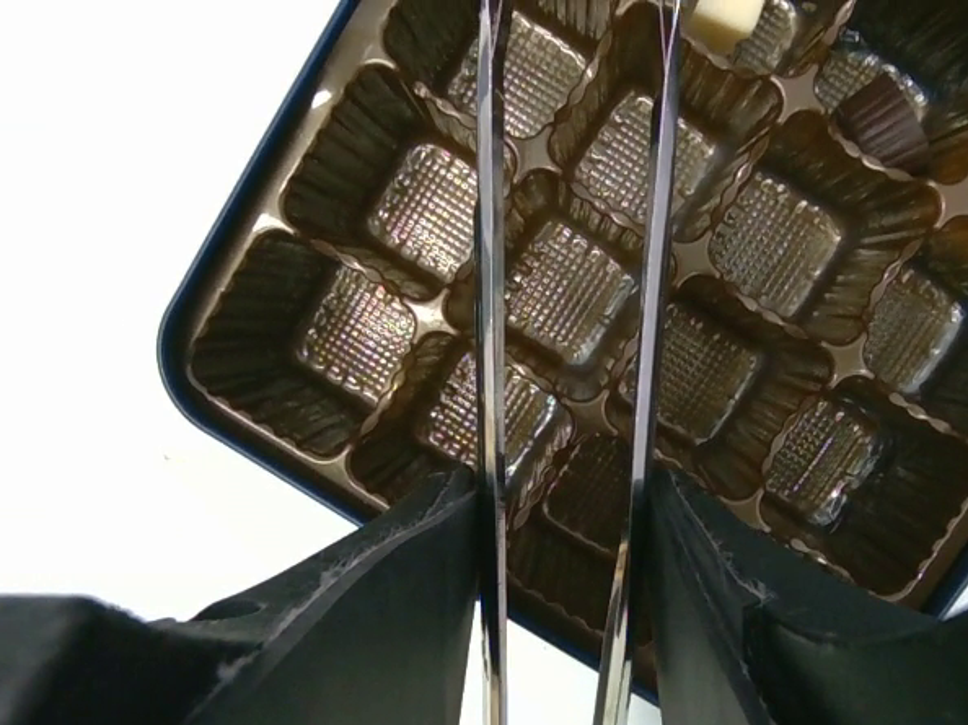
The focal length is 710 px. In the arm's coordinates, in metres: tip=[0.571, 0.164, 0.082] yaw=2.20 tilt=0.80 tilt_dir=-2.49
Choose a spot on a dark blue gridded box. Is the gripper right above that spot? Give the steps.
Dark blue gridded box: at (893, 359)
Going straight down, the gripper lands at: (567, 440)
Error right in the image ≈ 0.095 m
Error up in the image ≈ 0.024 m
Image right, in the arm's axes = (cos(yaw), sin(yaw)) = (cos(2.20), sin(2.20)) = (-0.589, 0.808)
Image up, in the arm's axes = (-sin(yaw), cos(yaw)) = (-0.808, -0.589)
Move = error right * image right + error up * image up = 0.095 * (-0.589, 0.808) + 0.024 * (-0.808, -0.589) = (-0.075, 0.063) m
Goal = tip + move = (0.571, 0.164) + (-0.075, 0.063) = (0.496, 0.227) m
Length of the move = sqrt((-0.075)^2 + 0.063^2) = 0.098 m
Lined up (within 0.02 m)? 0.098 >= 0.02, so no
